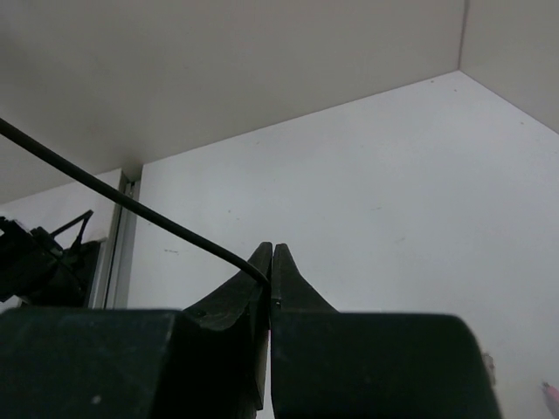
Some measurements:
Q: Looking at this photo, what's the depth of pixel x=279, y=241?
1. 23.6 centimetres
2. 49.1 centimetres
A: 2
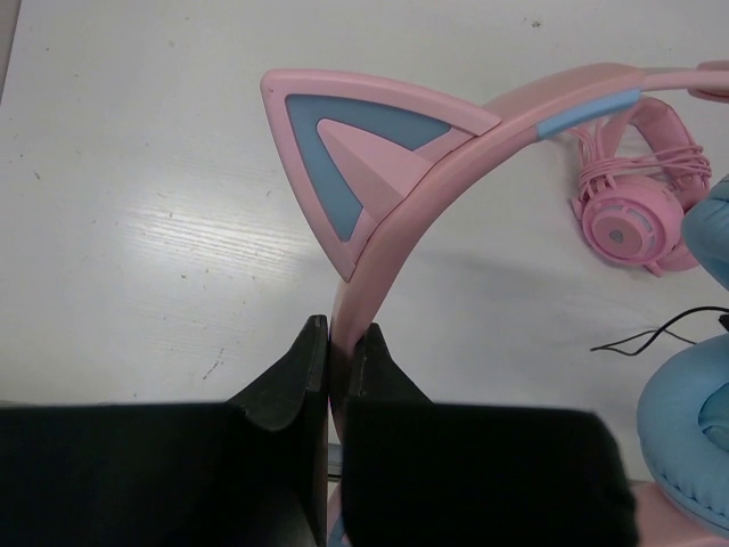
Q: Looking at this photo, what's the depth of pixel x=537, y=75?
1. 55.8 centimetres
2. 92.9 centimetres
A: 1
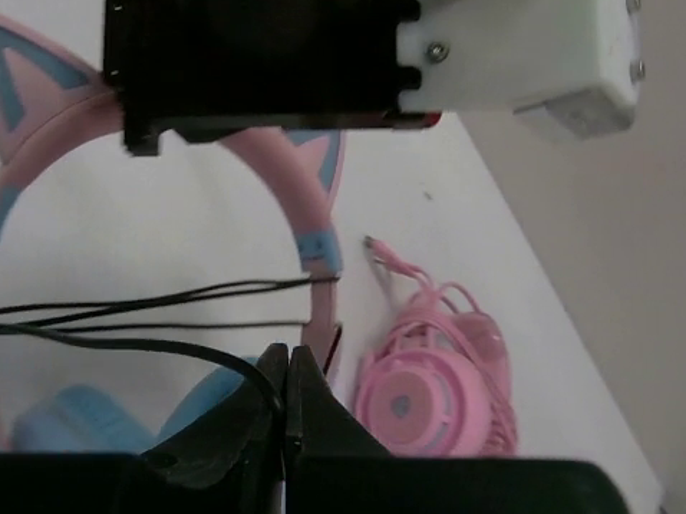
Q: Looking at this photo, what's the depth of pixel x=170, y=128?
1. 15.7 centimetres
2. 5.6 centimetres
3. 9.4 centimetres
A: 1
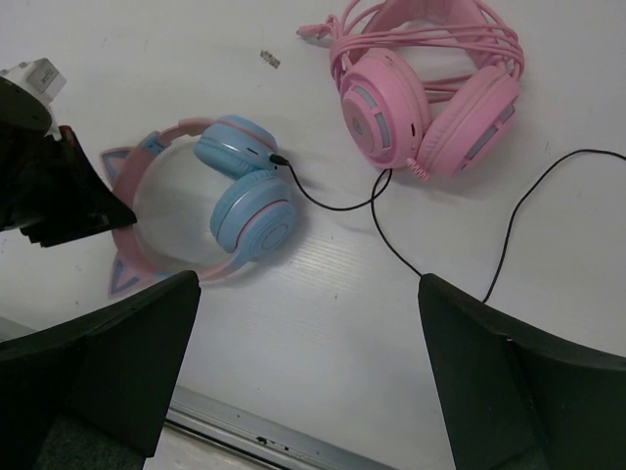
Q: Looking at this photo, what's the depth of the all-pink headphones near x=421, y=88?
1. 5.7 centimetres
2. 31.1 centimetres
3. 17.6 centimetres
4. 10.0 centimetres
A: 2
